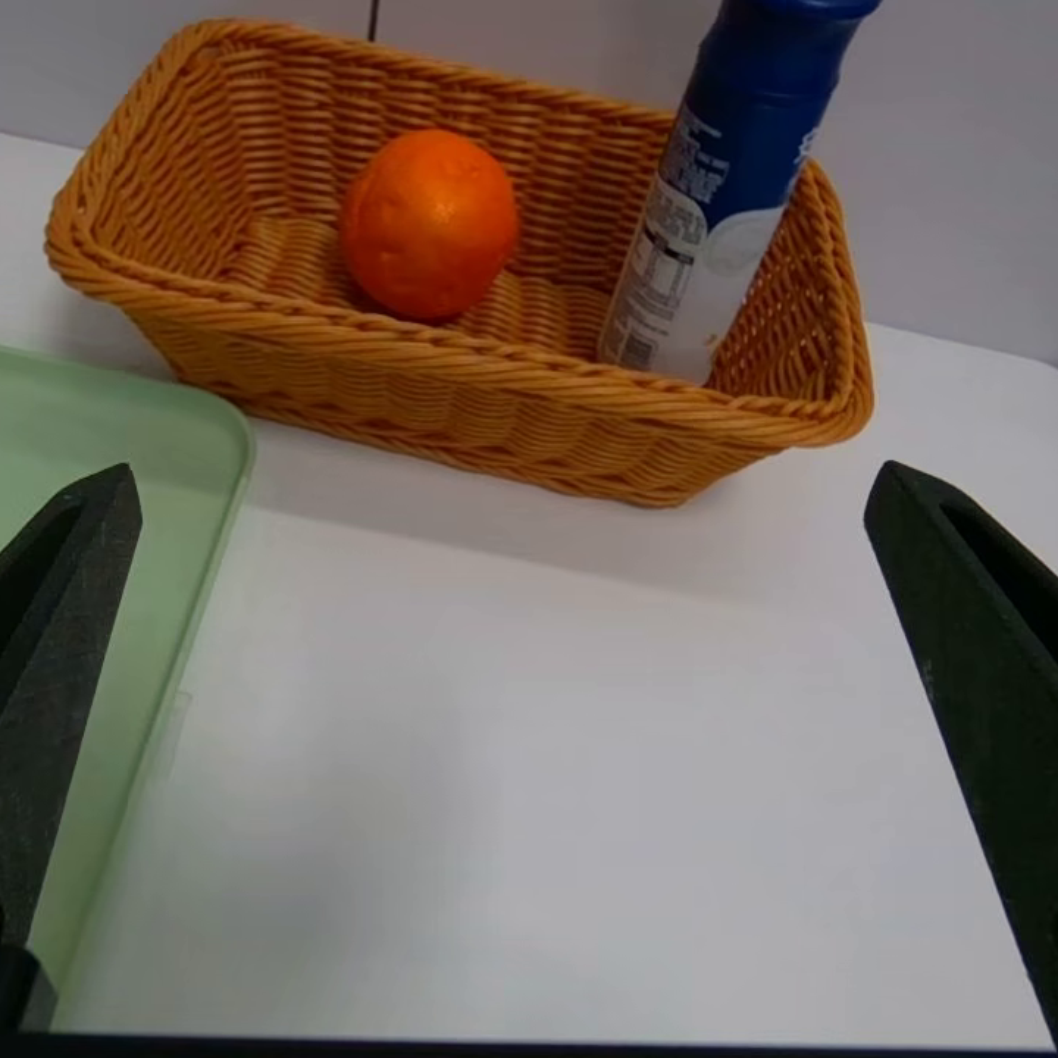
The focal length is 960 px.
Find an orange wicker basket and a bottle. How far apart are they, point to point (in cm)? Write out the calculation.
Orange wicker basket: at (191, 237), depth ~ 41.1 cm
Bottle: at (766, 75), depth ~ 29.7 cm
Gap across the image ~ 20.7 cm
Depth gap = 41.1 - 29.7 = 11.4 cm
Distance = sqrt(gap across the image**2 + depth gap**2) = sqrt(20.7**2 + 11.4**2) = 23.6 cm
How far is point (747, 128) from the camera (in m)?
0.310
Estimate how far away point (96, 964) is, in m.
0.265
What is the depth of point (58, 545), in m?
0.102
